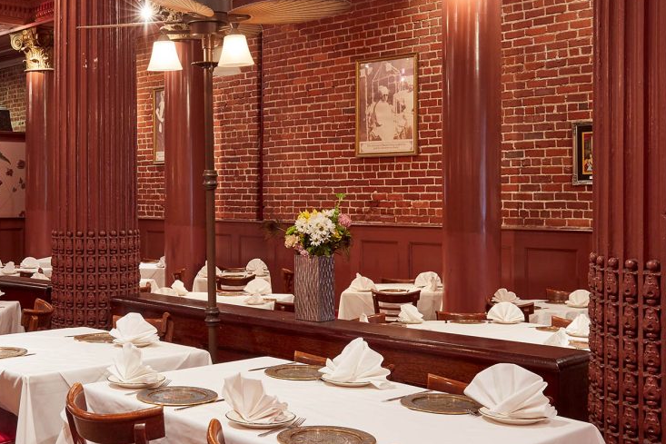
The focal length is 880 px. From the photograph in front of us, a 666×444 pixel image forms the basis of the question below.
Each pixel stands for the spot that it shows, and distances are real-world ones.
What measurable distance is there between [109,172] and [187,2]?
1.73 metres

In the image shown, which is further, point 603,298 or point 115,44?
point 115,44

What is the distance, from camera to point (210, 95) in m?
4.15

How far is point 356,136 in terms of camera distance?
33.2 ft

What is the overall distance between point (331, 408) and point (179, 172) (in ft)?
24.4

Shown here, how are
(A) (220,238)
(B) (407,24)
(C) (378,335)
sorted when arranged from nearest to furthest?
(C) (378,335)
(B) (407,24)
(A) (220,238)

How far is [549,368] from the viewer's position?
12.1 feet

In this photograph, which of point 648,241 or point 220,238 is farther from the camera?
point 220,238

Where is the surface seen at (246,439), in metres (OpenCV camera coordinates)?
(-0.26, 0.65, 2.67)

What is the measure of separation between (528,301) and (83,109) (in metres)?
3.67

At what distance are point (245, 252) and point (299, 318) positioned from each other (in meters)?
6.65

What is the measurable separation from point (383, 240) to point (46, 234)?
16.1 feet

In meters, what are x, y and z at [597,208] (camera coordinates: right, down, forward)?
(0.89, -0.05, 3.18)

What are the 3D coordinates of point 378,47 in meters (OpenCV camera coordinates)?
(0.49, -1.96, 9.94)

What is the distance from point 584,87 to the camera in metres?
8.55

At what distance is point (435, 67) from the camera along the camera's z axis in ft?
31.1

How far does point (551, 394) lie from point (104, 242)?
9.16ft

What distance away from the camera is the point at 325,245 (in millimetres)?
4460

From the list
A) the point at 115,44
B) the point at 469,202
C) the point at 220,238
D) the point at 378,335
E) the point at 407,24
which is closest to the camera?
the point at 378,335

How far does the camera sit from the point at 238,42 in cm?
411

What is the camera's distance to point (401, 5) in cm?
974

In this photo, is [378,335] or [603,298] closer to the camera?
[603,298]

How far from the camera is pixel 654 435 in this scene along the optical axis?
2966 millimetres
